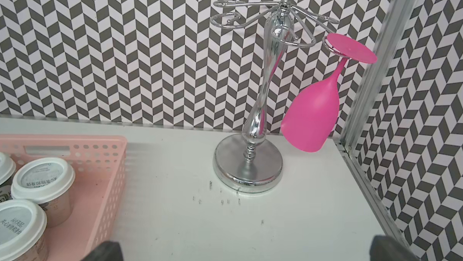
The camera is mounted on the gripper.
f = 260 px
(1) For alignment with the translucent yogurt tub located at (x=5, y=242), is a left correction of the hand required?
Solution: yep
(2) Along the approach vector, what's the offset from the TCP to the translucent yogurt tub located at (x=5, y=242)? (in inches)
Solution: 5.0 inches more.
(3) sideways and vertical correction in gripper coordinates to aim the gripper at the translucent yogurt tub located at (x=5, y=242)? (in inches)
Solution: Move the gripper 10.1 inches to the left and 6.9 inches down.
